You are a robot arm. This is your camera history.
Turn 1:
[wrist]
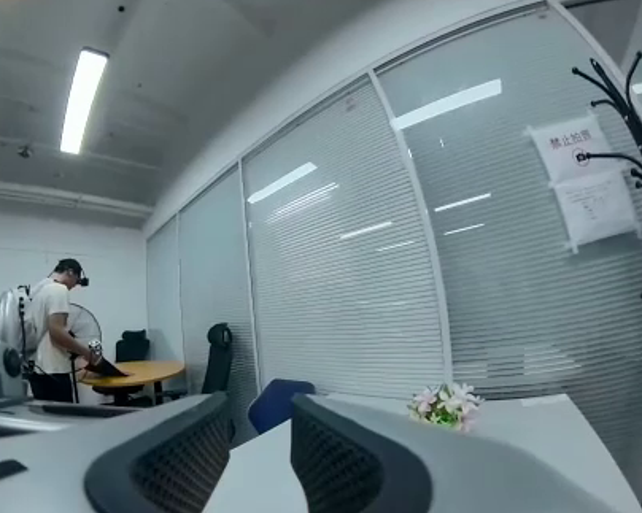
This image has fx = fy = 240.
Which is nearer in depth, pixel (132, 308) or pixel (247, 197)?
pixel (247, 197)
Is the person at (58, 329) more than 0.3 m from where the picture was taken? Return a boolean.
true
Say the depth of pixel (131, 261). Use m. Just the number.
2.7
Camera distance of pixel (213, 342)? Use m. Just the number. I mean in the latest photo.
1.5
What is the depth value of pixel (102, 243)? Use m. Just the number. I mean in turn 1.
2.4
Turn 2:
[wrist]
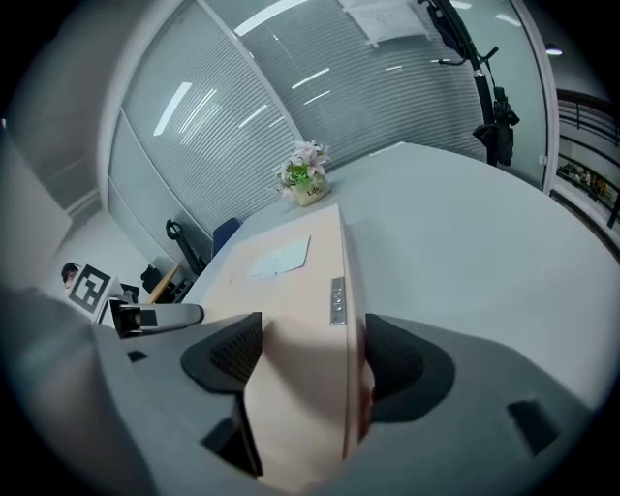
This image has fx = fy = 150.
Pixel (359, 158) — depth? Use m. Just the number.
0.6
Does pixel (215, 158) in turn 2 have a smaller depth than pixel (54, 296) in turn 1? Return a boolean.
true
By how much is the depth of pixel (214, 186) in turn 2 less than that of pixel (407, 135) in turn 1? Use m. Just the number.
0.2
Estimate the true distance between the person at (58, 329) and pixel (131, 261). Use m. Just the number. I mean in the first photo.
2.2
